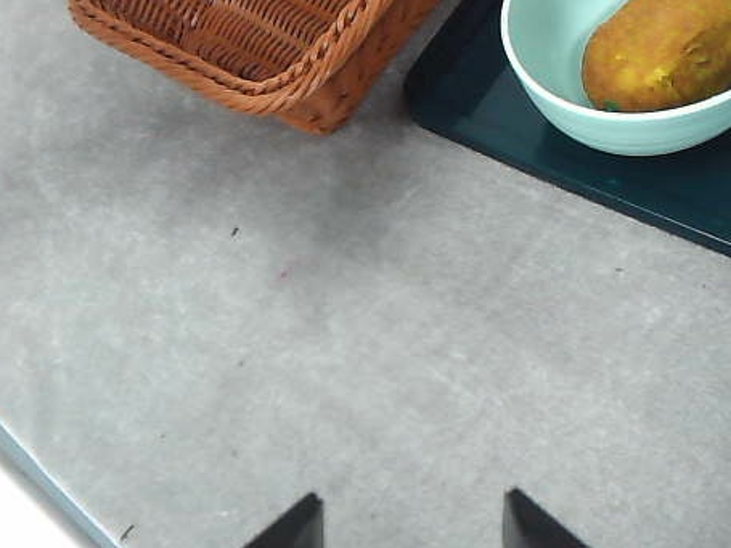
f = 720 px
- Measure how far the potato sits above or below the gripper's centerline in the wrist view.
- Shift 7.8 centimeters up to line up.
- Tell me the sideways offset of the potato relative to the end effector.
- Probably 10.3 centimeters to the right.
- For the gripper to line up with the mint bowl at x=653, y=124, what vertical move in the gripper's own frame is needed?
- Looks like 5.0 centimeters up.
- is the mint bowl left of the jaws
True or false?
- false
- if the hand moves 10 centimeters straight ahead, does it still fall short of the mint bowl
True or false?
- true
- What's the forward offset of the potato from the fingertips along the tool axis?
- The potato is 20.7 centimeters ahead.
